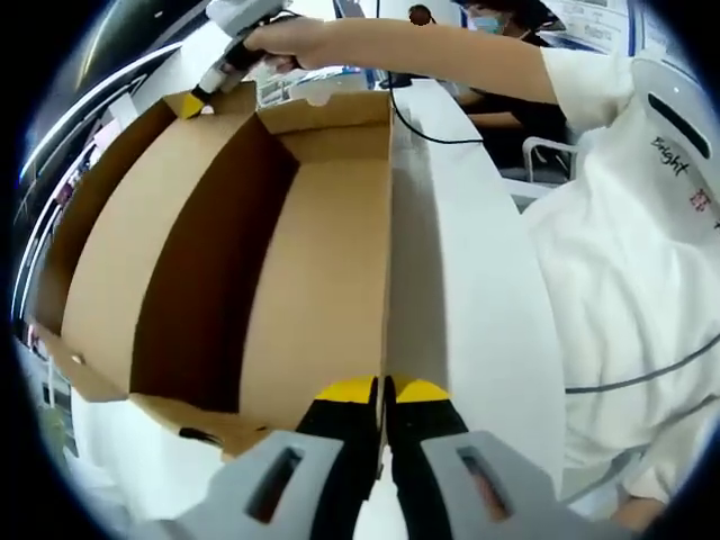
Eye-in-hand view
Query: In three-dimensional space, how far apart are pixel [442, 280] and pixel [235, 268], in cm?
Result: Roughly 19.0 cm.
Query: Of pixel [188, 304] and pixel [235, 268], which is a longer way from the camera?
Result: Pixel [235, 268].
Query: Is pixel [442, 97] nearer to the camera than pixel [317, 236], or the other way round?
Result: Pixel [317, 236].
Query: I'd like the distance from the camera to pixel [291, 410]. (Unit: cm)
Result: Roughly 14.5 cm.
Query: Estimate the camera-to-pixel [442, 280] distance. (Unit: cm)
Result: Roughly 18.8 cm.
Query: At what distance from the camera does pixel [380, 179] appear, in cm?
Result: Roughly 24.7 cm.
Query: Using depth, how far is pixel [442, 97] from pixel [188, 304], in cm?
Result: Roughly 60.3 cm.
